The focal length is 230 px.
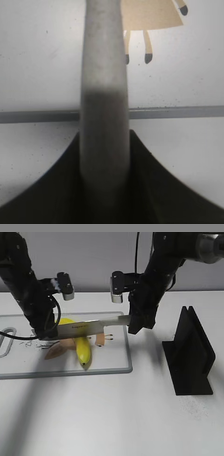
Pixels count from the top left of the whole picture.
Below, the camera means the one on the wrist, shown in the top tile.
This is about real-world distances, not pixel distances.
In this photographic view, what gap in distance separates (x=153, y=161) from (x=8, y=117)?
118 millimetres

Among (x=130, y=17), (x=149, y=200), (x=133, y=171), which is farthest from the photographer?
(x=130, y=17)

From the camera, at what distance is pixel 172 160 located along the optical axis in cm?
17.5

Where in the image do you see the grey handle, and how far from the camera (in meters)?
(103, 93), 0.069 meters

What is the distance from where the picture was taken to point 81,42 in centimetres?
15.5

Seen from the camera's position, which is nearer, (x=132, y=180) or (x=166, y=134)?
(x=132, y=180)

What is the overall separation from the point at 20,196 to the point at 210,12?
6.07 inches

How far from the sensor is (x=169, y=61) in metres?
0.158

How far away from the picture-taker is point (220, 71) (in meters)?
0.159

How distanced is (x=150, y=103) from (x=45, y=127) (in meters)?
0.080

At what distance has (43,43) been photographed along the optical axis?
156 mm

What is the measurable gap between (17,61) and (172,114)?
11.5cm

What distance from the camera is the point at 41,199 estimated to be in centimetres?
6.6

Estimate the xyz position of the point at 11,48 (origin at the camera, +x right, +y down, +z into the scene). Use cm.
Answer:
(-6.9, -4.4, 15.6)

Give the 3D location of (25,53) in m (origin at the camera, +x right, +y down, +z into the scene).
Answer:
(-0.060, -0.041, 0.157)

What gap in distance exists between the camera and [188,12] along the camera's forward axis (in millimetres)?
152

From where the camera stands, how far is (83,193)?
0.252 feet

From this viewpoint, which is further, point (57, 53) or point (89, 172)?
point (57, 53)
